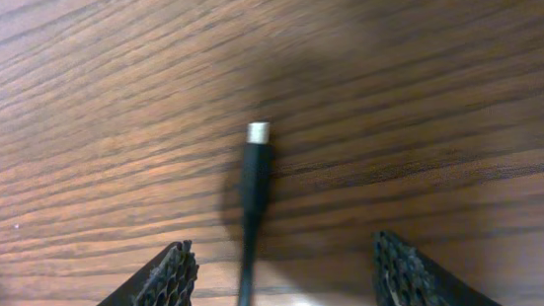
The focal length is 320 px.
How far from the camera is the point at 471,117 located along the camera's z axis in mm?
90

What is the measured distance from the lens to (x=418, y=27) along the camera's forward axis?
9.5 centimetres

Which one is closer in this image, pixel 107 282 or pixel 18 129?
pixel 107 282

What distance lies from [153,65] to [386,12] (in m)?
0.090

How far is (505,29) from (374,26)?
0.115 feet

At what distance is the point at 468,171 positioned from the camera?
91 mm

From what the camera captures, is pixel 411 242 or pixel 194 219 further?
pixel 194 219

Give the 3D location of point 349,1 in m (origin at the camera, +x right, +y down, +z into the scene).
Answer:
(0.025, -0.049, 0.102)

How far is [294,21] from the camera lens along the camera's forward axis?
109 millimetres

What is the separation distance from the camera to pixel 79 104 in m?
0.144

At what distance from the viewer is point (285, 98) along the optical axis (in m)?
0.110

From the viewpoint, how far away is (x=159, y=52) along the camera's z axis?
0.129m

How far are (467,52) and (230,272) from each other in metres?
0.105

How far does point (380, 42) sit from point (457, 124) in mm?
34

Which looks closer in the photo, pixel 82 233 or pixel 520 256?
pixel 520 256

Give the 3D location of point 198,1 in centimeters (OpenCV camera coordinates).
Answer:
(-2.8, -5.9, 12.2)

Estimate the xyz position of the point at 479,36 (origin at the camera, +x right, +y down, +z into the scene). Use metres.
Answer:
(0.059, -0.033, 0.090)

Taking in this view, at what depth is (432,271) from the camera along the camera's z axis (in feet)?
0.237

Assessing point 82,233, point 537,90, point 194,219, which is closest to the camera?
point 537,90

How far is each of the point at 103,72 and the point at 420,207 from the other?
0.136 m

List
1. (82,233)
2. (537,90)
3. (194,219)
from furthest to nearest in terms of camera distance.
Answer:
(82,233) > (194,219) > (537,90)

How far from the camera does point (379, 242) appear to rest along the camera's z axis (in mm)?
93

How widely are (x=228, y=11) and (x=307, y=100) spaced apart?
46 millimetres
